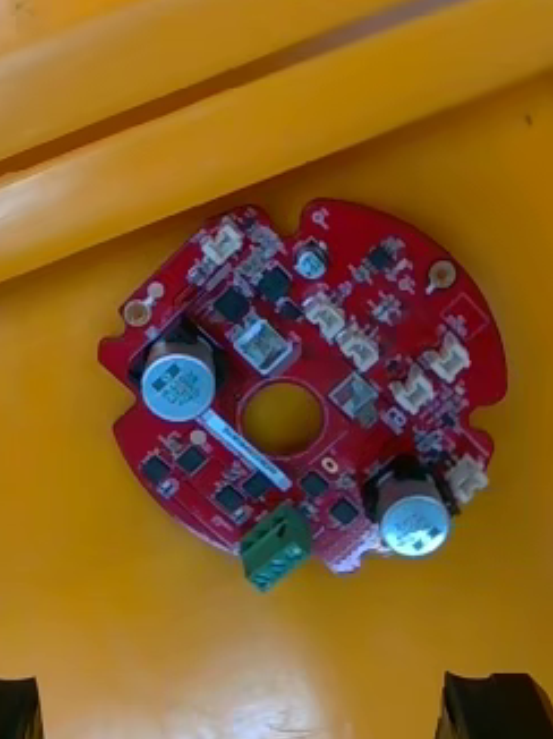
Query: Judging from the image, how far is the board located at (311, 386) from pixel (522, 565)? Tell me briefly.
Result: Straight-line distance, the board located at (311, 386) to pixel (522, 565): 80 mm.
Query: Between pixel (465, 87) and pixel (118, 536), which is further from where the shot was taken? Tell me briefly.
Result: Of pixel (118, 536) and pixel (465, 87), the camera is farther from pixel (118, 536).
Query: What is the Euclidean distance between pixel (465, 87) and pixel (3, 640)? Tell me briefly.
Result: Between pixel (465, 87) and pixel (3, 640), the distance is 170 mm.
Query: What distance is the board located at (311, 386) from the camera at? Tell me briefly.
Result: The depth of the board located at (311, 386) is 208 mm.
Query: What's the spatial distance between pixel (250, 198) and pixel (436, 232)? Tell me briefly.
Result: Pixel (250, 198) and pixel (436, 232) sit about 46 mm from each other.
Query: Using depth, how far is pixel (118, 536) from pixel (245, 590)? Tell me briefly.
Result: The estimated distance from pixel (245, 590) to pixel (118, 536) is 35 mm.
